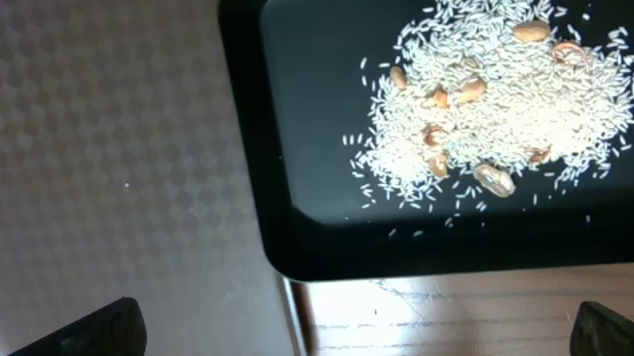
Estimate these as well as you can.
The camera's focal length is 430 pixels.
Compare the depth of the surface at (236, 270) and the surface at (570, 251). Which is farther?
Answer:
The surface at (236, 270)
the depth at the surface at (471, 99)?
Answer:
Around 25.6 cm
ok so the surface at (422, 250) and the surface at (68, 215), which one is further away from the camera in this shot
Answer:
The surface at (68, 215)
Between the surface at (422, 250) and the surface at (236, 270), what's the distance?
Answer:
Around 13.8 cm
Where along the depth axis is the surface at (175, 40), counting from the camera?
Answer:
Around 29.3 cm
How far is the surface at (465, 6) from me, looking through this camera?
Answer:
Around 24.7 cm
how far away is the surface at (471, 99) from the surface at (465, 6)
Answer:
Around 5.5 cm
